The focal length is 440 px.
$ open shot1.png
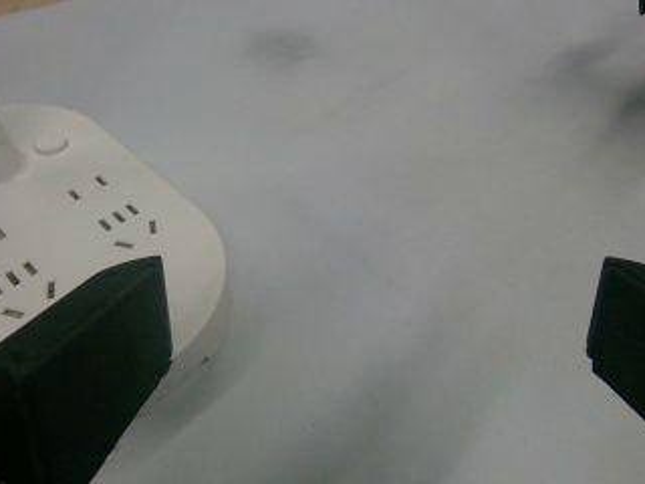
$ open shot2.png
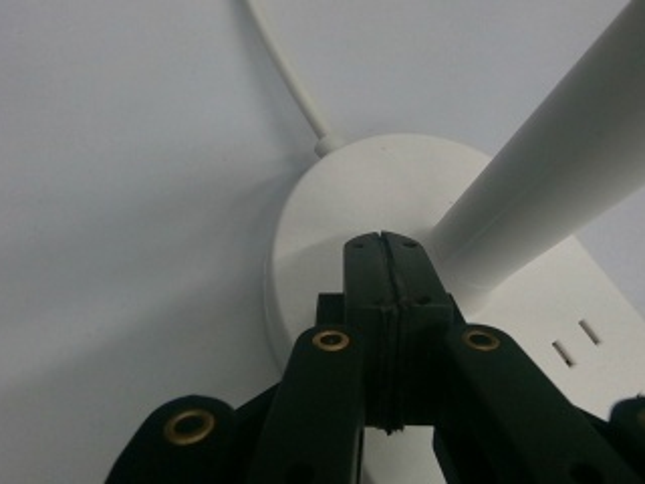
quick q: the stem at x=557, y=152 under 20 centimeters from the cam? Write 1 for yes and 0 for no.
1
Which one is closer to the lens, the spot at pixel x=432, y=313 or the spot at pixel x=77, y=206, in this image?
spot at pixel x=432, y=313
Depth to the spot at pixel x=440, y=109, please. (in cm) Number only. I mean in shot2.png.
19.9
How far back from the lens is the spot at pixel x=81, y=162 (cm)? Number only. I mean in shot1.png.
21.0
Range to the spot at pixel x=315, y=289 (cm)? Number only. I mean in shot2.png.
11.6
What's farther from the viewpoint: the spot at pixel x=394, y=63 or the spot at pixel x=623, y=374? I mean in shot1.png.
spot at pixel x=394, y=63
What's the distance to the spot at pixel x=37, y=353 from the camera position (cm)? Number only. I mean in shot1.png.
5.9
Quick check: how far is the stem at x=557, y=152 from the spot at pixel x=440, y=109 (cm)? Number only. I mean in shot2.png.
13.8
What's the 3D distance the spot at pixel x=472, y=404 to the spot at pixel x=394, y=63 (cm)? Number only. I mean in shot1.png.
26.5
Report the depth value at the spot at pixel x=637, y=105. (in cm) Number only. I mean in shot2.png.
5.7
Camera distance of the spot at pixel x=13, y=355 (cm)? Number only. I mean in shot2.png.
12.5
